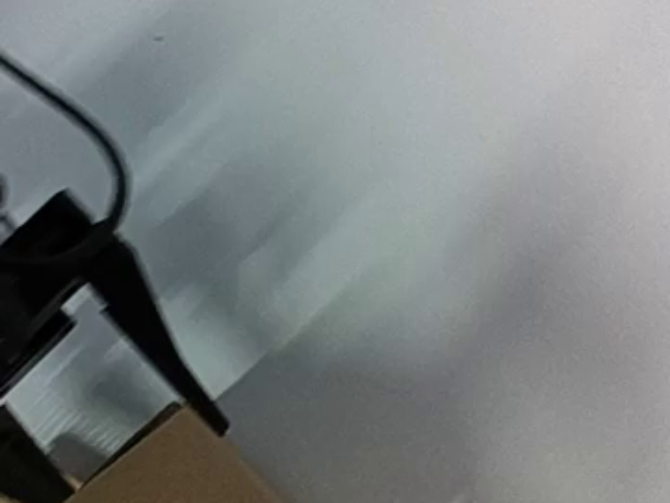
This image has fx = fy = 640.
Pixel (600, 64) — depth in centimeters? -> 33.8 centimetres
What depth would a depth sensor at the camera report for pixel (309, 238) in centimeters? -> 32.2 centimetres
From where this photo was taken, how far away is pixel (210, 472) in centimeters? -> 16.8 centimetres
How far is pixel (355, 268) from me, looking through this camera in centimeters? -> 31.6 centimetres
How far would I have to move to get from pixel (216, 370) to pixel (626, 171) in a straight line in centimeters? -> 23.8 centimetres
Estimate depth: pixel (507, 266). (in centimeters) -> 31.0 centimetres
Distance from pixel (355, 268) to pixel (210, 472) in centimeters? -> 16.3 centimetres
